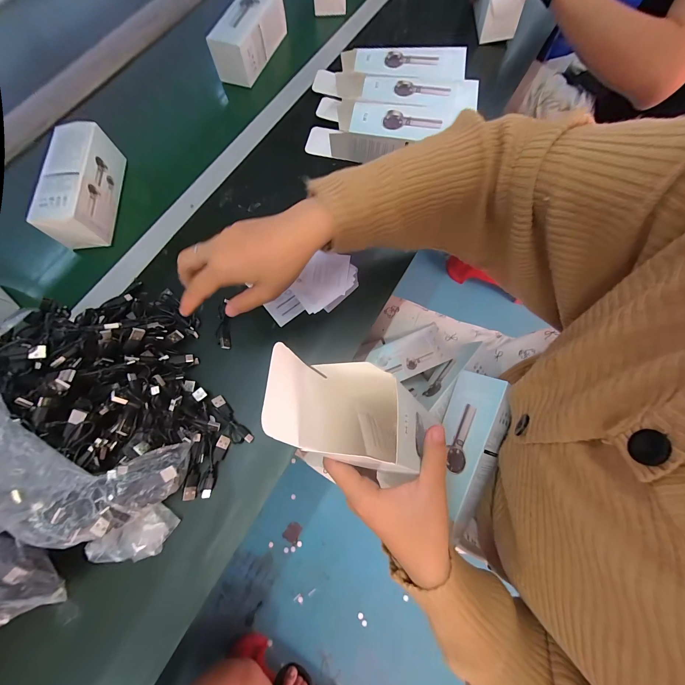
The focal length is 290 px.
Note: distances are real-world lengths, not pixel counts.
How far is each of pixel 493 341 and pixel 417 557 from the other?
37.8cm

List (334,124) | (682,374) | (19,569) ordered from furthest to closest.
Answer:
(334,124), (19,569), (682,374)

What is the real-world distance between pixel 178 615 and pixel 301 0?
102.7 cm

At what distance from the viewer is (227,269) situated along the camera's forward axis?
0.243 meters

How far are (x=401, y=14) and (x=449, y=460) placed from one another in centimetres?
82.8

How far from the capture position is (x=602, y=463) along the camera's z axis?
205 mm

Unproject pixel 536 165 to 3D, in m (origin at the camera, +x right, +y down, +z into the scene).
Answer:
(0.167, -0.152, 0.249)

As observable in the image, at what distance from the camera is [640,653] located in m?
0.158

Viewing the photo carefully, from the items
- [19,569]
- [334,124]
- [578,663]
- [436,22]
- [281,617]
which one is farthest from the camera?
[281,617]

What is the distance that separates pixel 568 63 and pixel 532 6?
0.342 meters

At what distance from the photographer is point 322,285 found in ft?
1.129

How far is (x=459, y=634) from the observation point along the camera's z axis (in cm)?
22.7

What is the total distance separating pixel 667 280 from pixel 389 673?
121.8cm

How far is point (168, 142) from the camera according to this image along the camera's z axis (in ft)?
1.570

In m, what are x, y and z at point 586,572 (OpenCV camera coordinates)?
(0.163, 0.154, 0.194)

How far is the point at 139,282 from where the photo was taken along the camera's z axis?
37.7cm

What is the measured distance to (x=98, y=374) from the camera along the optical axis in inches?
11.40

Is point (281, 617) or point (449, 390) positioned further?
point (281, 617)

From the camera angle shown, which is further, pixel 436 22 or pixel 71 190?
pixel 436 22

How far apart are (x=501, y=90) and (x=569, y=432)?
2.381ft

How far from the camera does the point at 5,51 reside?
0.658 m

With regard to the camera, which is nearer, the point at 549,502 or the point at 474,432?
the point at 549,502

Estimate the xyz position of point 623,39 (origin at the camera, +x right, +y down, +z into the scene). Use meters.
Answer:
(0.437, -0.471, 0.451)
